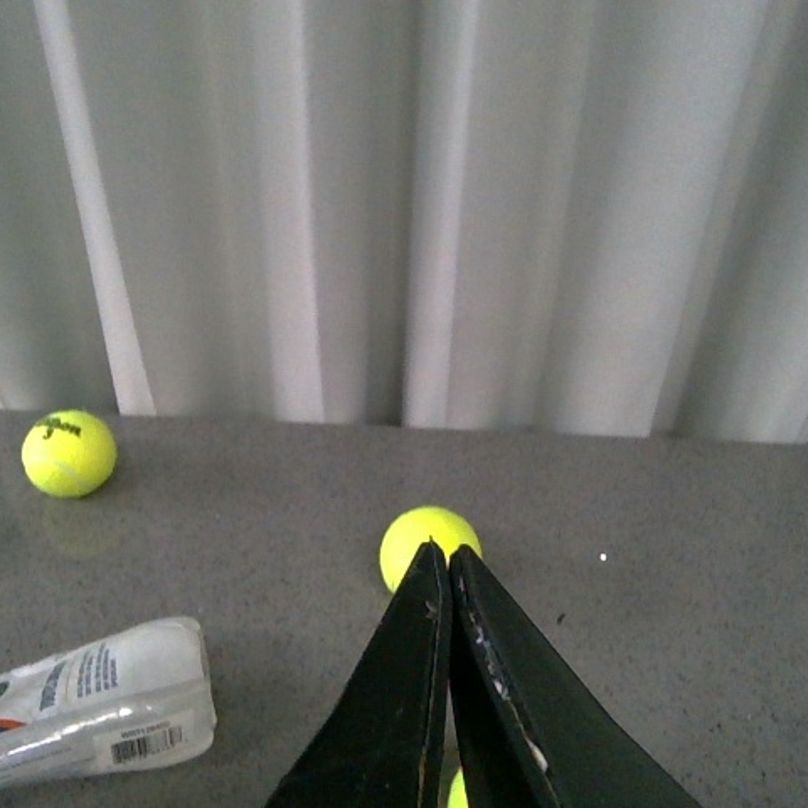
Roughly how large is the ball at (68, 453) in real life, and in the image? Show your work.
Physical span ≈ 6.7 cm
Edges: (49, 414), (88, 491)
Apparent span = √((88 − 49)² + (491 − 414)²) = 86 px
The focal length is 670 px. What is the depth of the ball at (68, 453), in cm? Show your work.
Depth = focal length × physical span ÷ apparent span = 670 × 6.7 ÷ 86 = 52.2 cm
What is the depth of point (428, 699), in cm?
6.8
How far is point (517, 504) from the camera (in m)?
0.556
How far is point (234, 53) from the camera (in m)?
0.498
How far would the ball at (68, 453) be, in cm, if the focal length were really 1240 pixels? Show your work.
Depth = focal length × physical span ÷ apparent span = 1240 × 6.7 ÷ 86 = 96.6 cm
